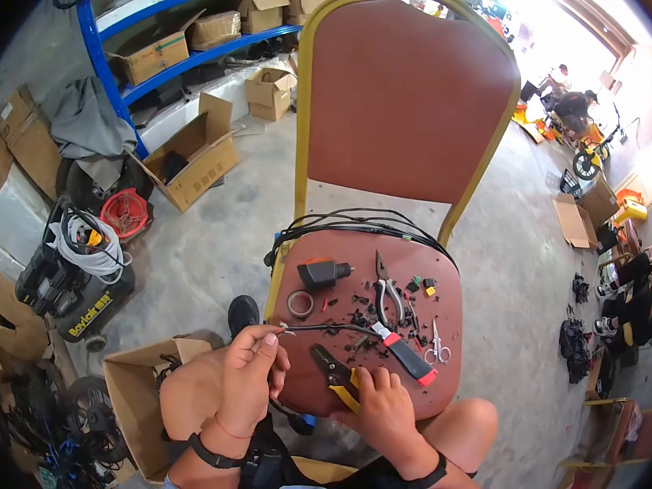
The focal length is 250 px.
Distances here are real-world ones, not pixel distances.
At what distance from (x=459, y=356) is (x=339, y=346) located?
0.25 meters

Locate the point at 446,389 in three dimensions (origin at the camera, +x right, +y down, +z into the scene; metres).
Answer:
(0.230, 0.278, 0.379)

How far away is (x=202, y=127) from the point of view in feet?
3.48

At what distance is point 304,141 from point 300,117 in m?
0.05

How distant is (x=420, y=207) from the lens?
1153 mm

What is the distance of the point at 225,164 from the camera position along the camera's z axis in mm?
1095

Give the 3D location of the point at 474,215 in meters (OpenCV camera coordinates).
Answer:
(0.769, -0.153, 1.133)

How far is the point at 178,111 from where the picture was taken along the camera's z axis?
0.97 meters

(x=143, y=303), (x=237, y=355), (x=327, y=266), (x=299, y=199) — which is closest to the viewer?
(x=237, y=355)

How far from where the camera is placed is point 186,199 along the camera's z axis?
1007mm

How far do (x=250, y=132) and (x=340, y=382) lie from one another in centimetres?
129.0

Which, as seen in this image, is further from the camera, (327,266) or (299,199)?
(299,199)

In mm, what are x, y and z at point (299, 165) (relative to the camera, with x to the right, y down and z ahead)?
(-53, -156, 479)

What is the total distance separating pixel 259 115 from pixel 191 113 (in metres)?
0.41

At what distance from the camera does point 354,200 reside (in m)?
1.09

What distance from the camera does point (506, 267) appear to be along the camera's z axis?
3.404ft

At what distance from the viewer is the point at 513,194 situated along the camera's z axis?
1228 millimetres

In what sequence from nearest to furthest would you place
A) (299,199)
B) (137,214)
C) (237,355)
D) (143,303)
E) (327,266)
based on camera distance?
(237,355)
(327,266)
(299,199)
(143,303)
(137,214)

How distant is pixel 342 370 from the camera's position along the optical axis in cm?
39.3

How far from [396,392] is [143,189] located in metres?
1.36

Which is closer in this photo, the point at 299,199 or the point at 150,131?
the point at 299,199

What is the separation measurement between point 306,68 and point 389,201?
897 millimetres
